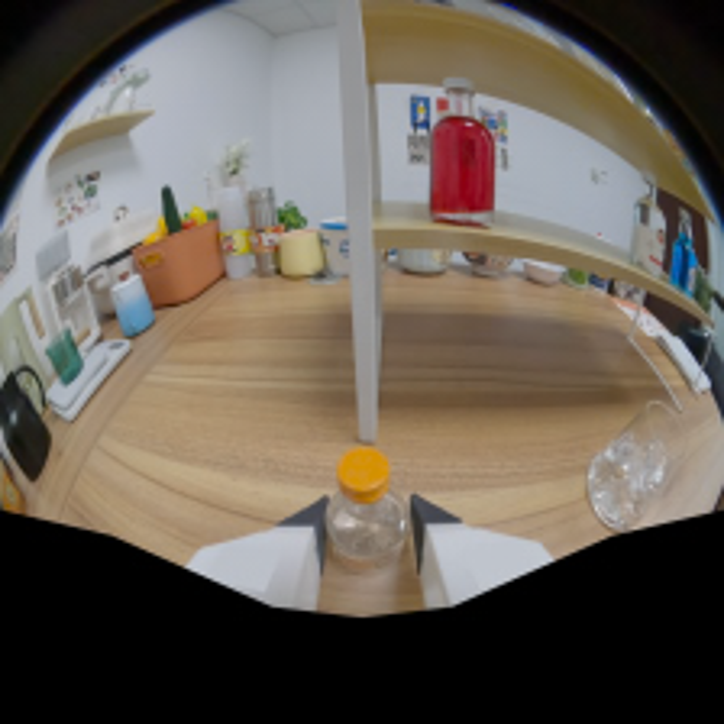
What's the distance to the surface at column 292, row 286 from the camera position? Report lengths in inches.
20.3 inches.

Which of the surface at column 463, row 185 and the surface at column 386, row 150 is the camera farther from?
The surface at column 386, row 150.

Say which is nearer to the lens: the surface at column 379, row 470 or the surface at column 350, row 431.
The surface at column 379, row 470.

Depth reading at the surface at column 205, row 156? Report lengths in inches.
33.0 inches.

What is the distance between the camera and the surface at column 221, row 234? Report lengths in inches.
20.6 inches.

